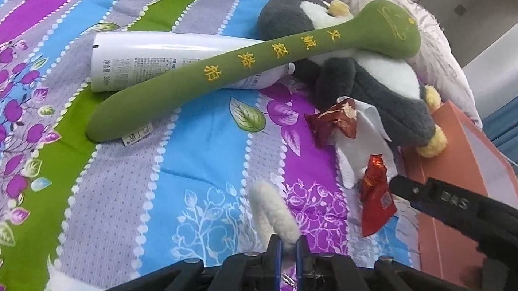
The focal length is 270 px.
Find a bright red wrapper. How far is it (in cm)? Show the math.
Pixel: (377, 201)
Endpoints: (377, 154), (379, 230)
Size in pixels = √((379 − 377)² + (230 − 154)²) = 76 px
Real size ≈ 8.6 cm
Distance = focal length × real size / size in pixels = 270 × 8.6 / 76 = 30.6 cm
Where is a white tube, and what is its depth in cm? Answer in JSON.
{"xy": [151, 59], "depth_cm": 21.1}
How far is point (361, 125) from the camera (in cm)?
32.9
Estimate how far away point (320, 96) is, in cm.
35.1
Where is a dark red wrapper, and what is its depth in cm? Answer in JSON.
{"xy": [333, 122], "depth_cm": 31.5}
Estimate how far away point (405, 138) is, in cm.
34.2
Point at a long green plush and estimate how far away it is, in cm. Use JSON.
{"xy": [253, 62], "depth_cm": 24.6}
